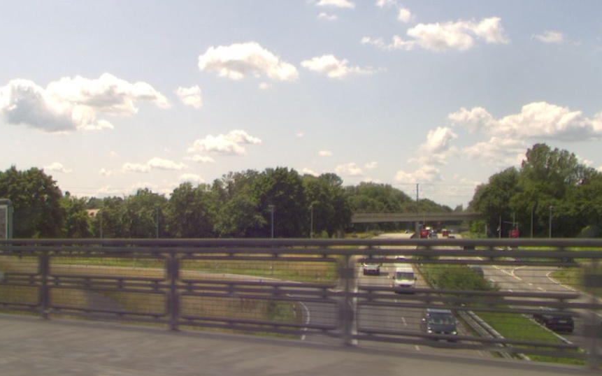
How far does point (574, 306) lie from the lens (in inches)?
237

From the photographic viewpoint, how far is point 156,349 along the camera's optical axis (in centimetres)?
666

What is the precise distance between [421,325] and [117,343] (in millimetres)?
3135

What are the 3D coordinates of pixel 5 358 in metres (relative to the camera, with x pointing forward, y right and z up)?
(6.26, -2.87, -1.58)

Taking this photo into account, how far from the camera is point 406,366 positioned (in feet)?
121

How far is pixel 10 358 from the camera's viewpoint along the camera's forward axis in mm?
6286

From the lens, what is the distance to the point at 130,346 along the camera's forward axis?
6893mm

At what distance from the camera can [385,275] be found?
674 centimetres

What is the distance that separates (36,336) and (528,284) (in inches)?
205

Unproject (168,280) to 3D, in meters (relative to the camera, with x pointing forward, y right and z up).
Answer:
(7.87, -1.56, -1.04)

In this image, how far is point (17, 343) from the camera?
707 cm

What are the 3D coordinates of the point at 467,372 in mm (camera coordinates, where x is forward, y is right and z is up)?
(36243, 8395, -9204)

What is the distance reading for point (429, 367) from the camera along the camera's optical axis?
36.9 m

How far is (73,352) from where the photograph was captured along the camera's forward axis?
654 centimetres
